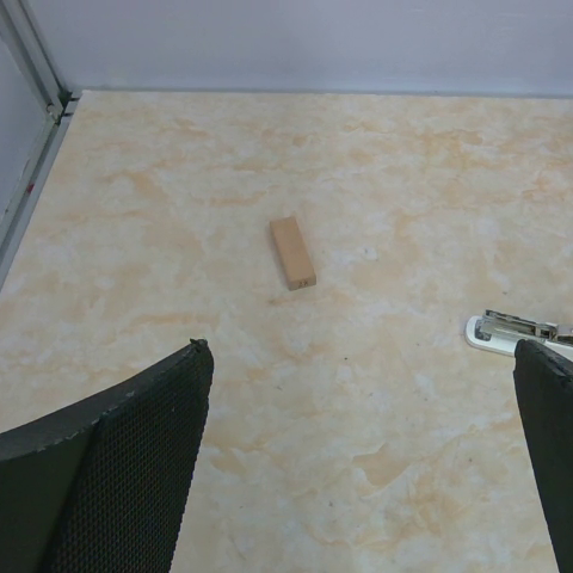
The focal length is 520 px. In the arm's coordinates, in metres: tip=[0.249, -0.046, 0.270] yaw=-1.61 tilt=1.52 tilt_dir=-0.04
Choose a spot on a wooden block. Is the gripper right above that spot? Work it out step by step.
Wooden block: pixel (301, 277)
Going straight down, the gripper lands at: (342, 540)
Error right in the image ≈ -0.042 m
Error up in the image ≈ 0.212 m
Image right, in the arm's axes = (cos(yaw), sin(yaw)) = (cos(-1.61), sin(-1.61)) = (-0.039, -0.999)
Image up, in the arm's axes = (-sin(yaw), cos(yaw)) = (0.999, -0.039)
Move = error right * image right + error up * image up = -0.042 * (-0.039, -0.999) + 0.212 * (0.999, -0.039) = (0.213, 0.034) m
Target = tip + move = (0.249, -0.046) + (0.213, 0.034) = (0.462, -0.012) m
Length of the move = sqrt(0.213^2 + 0.034^2) = 0.216 m
Lined up (within 0.02 m)? 0.216 >= 0.02, so no
